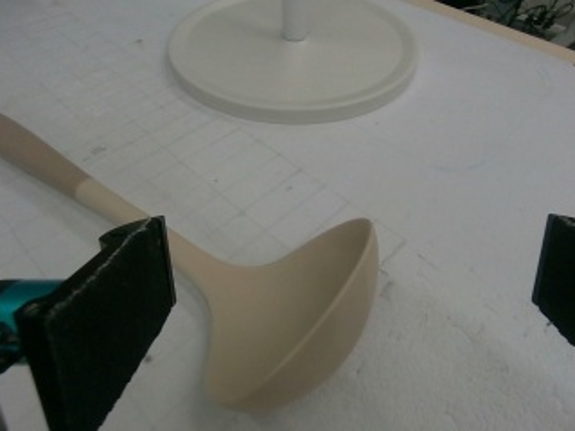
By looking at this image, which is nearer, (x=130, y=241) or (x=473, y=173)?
(x=130, y=241)

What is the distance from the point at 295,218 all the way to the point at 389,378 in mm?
95

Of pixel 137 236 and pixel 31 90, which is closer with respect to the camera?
pixel 137 236

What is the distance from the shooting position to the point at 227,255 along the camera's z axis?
20.3 centimetres

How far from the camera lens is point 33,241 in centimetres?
21.2

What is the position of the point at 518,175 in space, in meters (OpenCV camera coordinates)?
(0.145, -0.025, 0.235)

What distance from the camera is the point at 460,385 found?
0.16 m

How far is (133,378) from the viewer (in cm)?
16.5

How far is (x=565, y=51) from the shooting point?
333 mm

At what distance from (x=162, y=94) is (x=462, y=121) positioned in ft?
0.72

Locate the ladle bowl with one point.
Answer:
[308, 315]

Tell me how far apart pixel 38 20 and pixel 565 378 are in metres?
0.49

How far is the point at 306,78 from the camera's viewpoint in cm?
29.0

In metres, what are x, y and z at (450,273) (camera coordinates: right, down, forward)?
(0.082, 0.029, 0.191)

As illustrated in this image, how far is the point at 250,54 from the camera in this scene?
313 mm

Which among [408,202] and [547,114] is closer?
[408,202]

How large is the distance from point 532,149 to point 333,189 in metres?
0.14

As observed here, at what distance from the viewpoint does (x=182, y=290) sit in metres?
0.19
